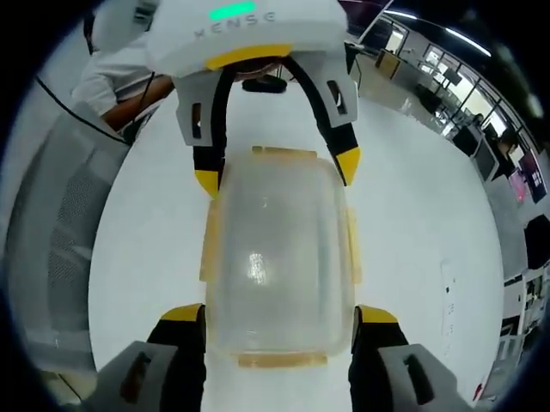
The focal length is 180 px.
point (362, 193) camera distance ... 23.7 centimetres.
point (230, 312) z-depth ... 13.0 centimetres.
point (162, 285) distance from viewpoint ... 16.6 centimetres.
point (219, 183) depth estimate ... 15.1 centimetres.
dist point (162, 285) to point (219, 183) ... 13.4 centimetres.
lens-to-point (135, 255) distance ... 17.4 centimetres.
point (408, 324) z-depth ... 16.6 centimetres.
point (265, 331) depth ... 12.7 centimetres.
